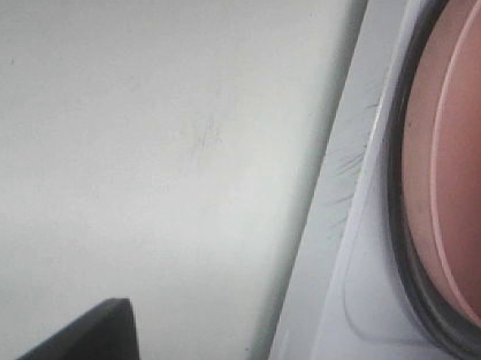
To drag the plate at [476, 201] toward the middle of the image, which side of it do you hold, left or right?
left
Imagine arms parked at each side of the frame. Which arm, right or left, would need to stretch more to reach the plate at [476, 201]?
left
